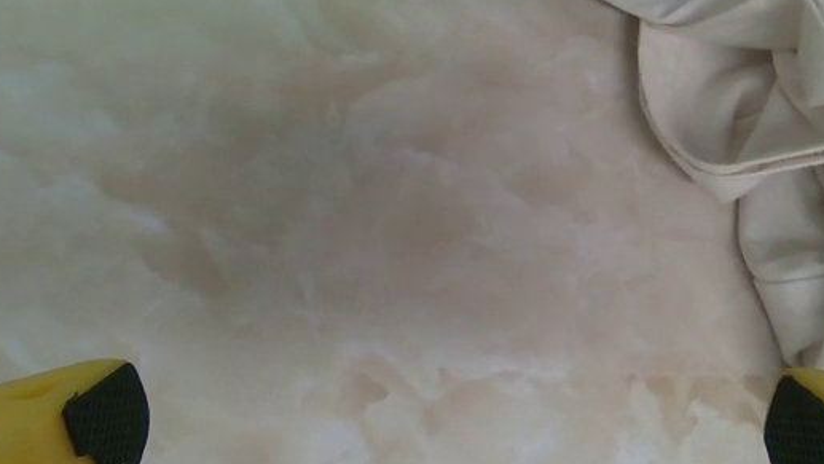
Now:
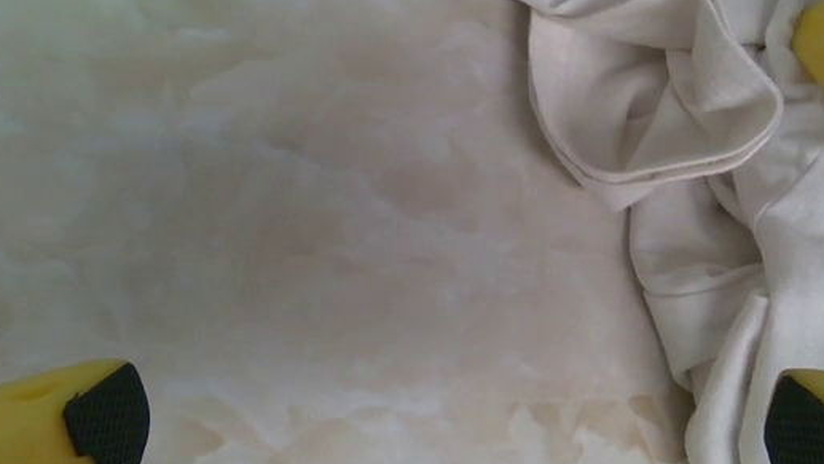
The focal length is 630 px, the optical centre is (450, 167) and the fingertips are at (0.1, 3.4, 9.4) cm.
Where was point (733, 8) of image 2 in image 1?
out of view
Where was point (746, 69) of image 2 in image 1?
out of view
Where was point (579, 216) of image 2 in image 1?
[690, 207]
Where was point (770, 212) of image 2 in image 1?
out of view
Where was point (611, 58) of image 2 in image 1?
[718, 61]
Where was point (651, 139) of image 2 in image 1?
[759, 134]
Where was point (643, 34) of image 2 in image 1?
[749, 37]
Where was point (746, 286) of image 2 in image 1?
out of view
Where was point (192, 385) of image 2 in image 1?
[361, 346]
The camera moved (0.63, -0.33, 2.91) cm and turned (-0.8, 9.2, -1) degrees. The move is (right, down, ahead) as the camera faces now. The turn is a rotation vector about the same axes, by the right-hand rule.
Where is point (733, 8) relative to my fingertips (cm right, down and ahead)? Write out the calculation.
Match in image 1: out of view, so can't triangulate
Estimated depth ≈ 21.8 cm
Right of the camera = (x - centre x) * depth / focal length = (733 - 450) * 21.8 / 630 = 9.8 cm
Down from the camera = (y - centre y) * depth / focal length = (8 - 167) * 21.8 / 630 = -5.5 cm
From the fingertips = (right, down, depth) - fingertips = (9.8, -5.5, 21.8) - (0.1, 3.4, 9.4) = (9.7, -8.9, 12.4) cm
Is that point where the fingertips would close? no
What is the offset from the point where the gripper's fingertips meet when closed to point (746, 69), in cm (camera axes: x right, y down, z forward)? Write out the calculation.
Match in image 1: out of view, so can't triangulate
Estimated depth ≈ 18.3 cm
Right of the camera = (x - centre x) * depth / focal length = (746 - 450) * 18.3 / 630 = 8.6 cm
Down from the camera = (y - centre y) * depth / focal length = (69 - 167) * 18.3 / 630 = -2.8 cm
From the fingertips = (right, down, depth) - fingertips = (8.6, -2.8, 18.3) - (0.1, 3.4, 9.4) = (8.5, -6.2, 8.9) cm
Is that point where the fingertips would close? no
